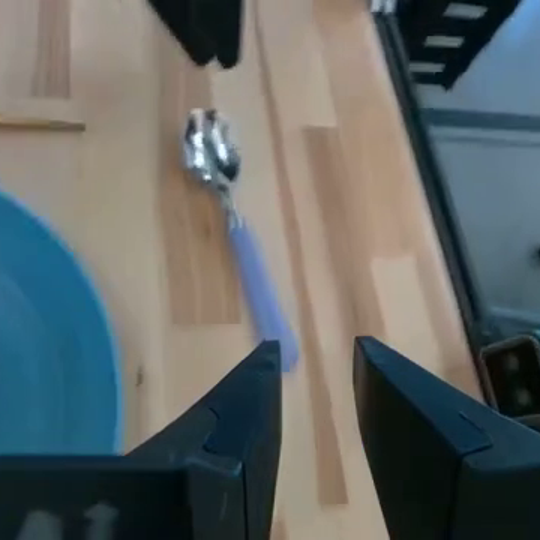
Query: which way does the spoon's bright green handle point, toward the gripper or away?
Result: toward the gripper, but it's purple
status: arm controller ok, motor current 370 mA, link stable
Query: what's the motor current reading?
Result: the motor current is 370 mA.
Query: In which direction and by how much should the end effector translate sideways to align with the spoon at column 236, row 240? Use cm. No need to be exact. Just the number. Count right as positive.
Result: -3
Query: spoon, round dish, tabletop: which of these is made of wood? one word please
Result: tabletop
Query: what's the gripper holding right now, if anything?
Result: nothing, it's open
